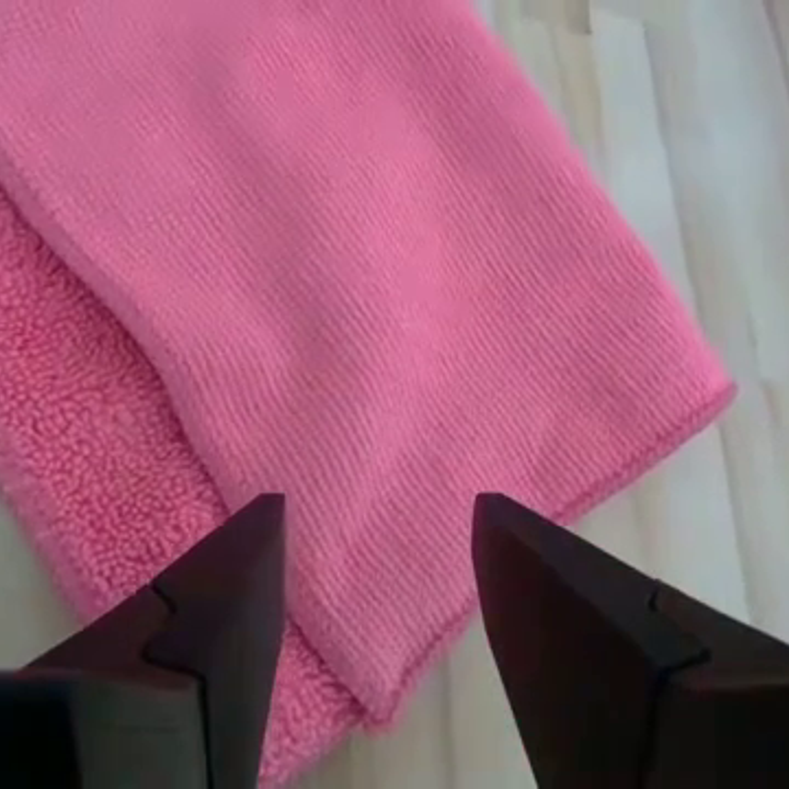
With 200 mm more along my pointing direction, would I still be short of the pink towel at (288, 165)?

No.

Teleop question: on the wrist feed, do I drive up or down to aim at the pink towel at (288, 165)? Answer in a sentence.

For the fingers to point right at the pink towel at (288, 165), the wrist-cam view says move up.

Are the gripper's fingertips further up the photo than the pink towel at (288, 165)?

No.

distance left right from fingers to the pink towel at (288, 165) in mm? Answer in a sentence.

For the fingers to line up with the pink towel at (288, 165), the hand should shift 20 mm to the left.

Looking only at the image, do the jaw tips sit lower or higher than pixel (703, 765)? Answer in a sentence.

The jaw tips are higher in the image.

